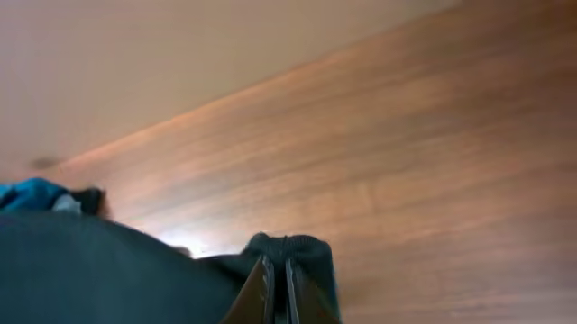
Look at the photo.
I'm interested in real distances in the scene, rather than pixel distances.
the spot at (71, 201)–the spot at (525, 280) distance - 30 in
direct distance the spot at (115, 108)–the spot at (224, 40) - 12 in
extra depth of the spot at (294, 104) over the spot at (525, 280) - 9 in
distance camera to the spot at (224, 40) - 20 in
